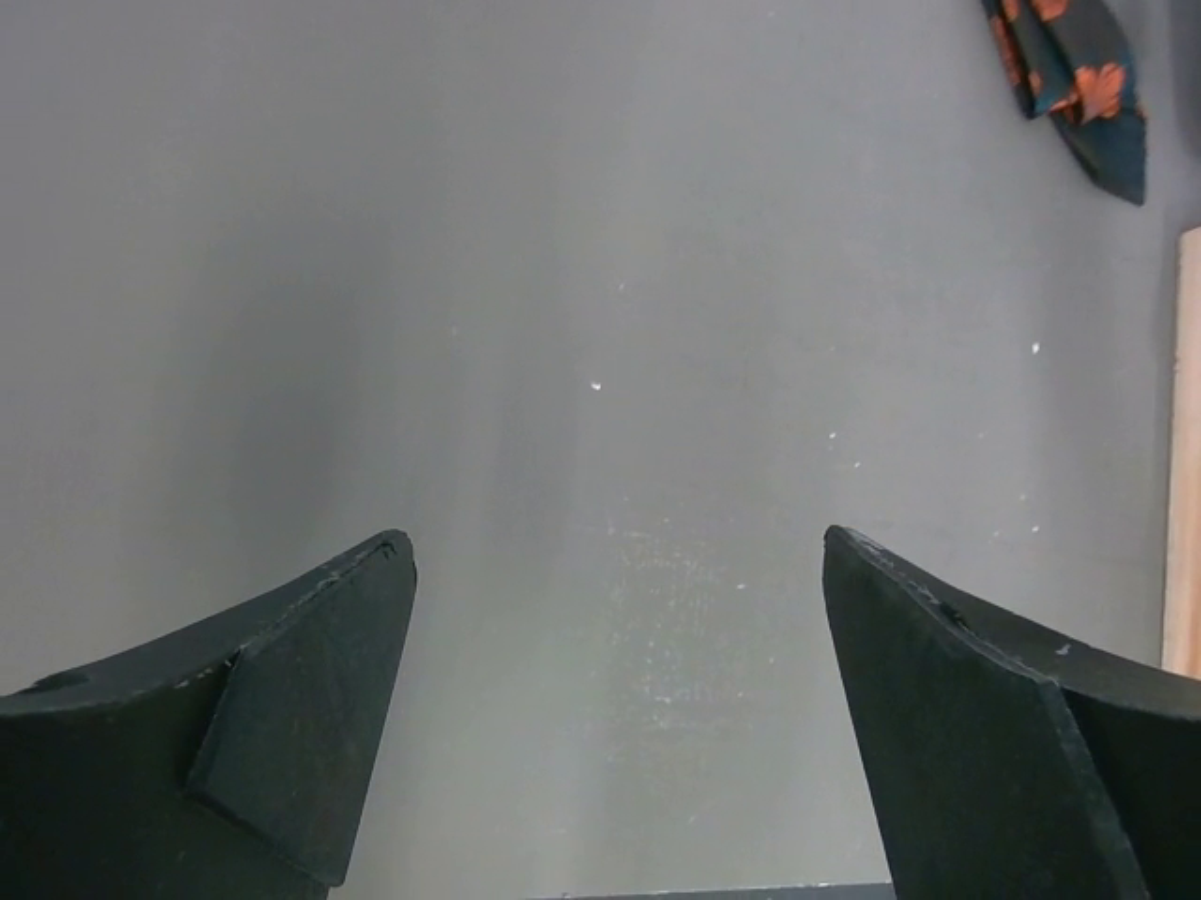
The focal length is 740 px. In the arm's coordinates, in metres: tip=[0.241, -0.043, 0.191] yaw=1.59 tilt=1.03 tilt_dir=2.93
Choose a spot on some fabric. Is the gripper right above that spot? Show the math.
Fabric: pixel (1064, 51)
Where the gripper would land: (475, 542)
Offset right in the picture: about 0.319 m
Offset up in the picture: about 0.275 m
Picture right, in the arm's axes = (cos(yaw), sin(yaw)) = (cos(1.59), sin(1.59)) = (-0.019, 1.000)
Picture up, in the arm's axes = (-sin(yaw), cos(yaw)) = (-1.000, -0.019)
Move = offset right * picture right + offset up * picture up = 0.319 * (-0.019, 1.000) + 0.275 * (-1.000, -0.019) = (-0.281, 0.314) m
Goal = tip + move = (0.241, -0.043) + (-0.281, 0.314) = (-0.040, 0.271) m
Length of the move = sqrt((-0.281)^2 + 0.314^2) = 0.421 m
Lined up (within 0.02 m)? 0.421 >= 0.02, so no
